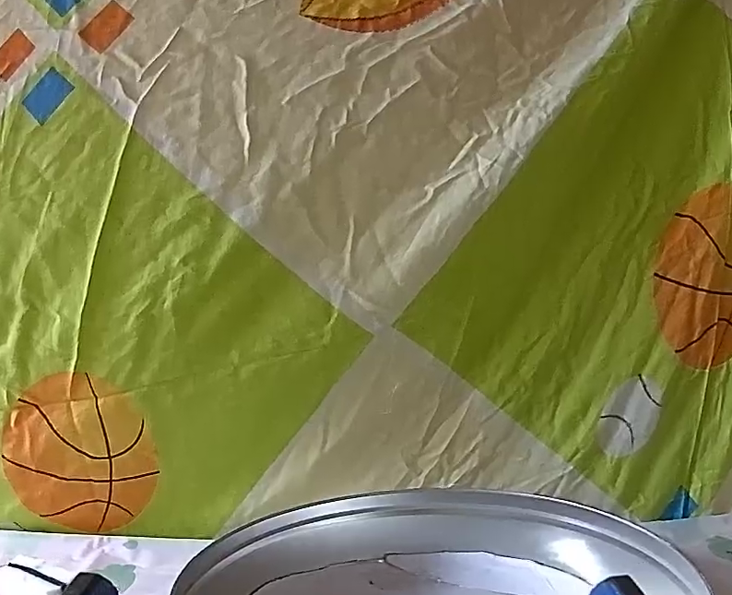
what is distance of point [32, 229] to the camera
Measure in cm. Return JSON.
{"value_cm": 39.1}
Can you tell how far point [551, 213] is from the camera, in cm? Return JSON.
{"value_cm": 43.1}
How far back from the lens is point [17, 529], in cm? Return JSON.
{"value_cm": 42.2}
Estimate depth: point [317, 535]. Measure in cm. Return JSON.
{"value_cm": 35.3}
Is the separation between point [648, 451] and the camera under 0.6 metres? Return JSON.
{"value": true}
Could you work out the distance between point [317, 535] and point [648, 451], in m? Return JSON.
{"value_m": 0.295}
